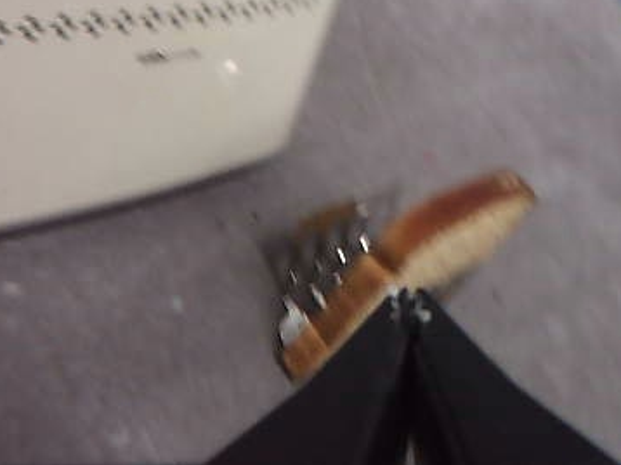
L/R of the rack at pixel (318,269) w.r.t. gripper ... Left
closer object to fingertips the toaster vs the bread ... The bread
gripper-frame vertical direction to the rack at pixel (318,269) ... Down
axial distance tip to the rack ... 31 cm
